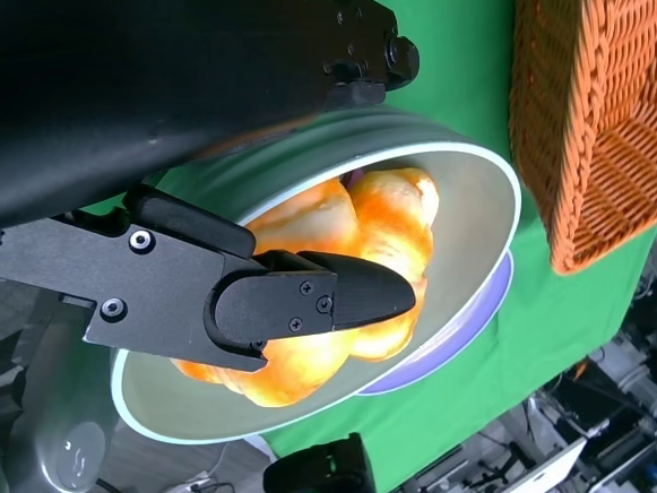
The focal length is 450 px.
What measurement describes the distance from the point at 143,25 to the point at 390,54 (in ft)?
0.357

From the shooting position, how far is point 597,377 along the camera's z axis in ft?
8.913

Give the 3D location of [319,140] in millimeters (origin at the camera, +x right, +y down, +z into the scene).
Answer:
(-3, -40, 169)

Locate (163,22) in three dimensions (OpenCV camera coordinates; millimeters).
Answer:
(-28, -38, 74)

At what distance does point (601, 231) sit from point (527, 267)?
0.452 ft

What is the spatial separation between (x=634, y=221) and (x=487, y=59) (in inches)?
7.04

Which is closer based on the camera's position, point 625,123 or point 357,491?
point 357,491

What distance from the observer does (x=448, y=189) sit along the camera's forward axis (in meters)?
0.272

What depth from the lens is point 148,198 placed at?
100 mm

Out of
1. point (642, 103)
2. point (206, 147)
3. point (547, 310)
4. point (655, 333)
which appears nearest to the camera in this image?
point (206, 147)

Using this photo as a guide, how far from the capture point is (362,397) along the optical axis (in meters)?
0.509

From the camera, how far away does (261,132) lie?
93 mm

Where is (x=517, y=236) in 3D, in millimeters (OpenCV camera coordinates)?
(181, -9, 423)

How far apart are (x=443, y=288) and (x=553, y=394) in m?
3.362

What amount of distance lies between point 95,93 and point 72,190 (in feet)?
0.051

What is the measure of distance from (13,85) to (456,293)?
0.256 metres

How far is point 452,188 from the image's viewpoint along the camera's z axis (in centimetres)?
26.8

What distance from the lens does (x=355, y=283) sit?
0.142 metres

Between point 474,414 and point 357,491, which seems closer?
point 357,491

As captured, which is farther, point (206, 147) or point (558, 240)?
point (558, 240)

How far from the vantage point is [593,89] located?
207 mm

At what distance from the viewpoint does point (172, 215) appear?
0.342ft

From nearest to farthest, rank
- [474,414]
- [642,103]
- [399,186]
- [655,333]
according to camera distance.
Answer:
[399,186], [642,103], [474,414], [655,333]
